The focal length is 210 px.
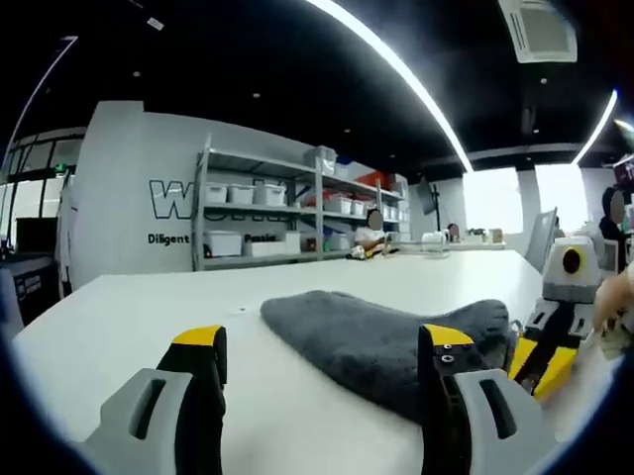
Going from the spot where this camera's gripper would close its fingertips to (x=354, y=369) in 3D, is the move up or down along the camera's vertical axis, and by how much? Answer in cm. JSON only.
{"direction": "down", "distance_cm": 6.9}

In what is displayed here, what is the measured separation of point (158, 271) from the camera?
1.876 metres

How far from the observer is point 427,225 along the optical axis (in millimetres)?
5156

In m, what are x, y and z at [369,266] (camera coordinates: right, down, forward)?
(0.229, 0.140, 0.966)

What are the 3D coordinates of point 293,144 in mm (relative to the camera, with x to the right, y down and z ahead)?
(-474, -1574, 3339)

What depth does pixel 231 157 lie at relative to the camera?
2064mm

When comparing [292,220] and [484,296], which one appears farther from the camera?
[292,220]

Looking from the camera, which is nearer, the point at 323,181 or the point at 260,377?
the point at 260,377

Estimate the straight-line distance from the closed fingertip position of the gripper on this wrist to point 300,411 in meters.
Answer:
0.093

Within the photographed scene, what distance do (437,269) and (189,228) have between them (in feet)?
8.244

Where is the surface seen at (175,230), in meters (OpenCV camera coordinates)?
(-1.724, -0.081, 2.058)

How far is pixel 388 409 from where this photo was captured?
12.0cm

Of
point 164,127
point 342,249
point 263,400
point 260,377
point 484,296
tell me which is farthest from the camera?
point 342,249

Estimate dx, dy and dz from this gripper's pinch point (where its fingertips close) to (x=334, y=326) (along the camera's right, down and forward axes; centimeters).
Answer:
(1.9, 6.2, 12.3)

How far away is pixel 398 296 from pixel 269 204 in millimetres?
2049

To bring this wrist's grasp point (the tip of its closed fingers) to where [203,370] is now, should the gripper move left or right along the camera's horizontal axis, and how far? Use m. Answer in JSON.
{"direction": "left", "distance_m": 0.049}

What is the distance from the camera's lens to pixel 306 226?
3347 millimetres

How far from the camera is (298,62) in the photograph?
1658 millimetres

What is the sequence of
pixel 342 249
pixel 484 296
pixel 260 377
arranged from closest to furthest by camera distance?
pixel 260 377, pixel 484 296, pixel 342 249

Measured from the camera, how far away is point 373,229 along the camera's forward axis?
2.591 m

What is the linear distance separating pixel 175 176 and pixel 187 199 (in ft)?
1.107

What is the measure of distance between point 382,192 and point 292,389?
4.285 metres

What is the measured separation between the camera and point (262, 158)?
226.0 cm

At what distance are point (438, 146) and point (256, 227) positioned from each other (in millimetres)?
4106

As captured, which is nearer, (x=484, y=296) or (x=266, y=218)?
(x=484, y=296)

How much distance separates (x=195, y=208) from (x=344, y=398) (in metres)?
2.559

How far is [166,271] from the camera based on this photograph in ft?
6.429
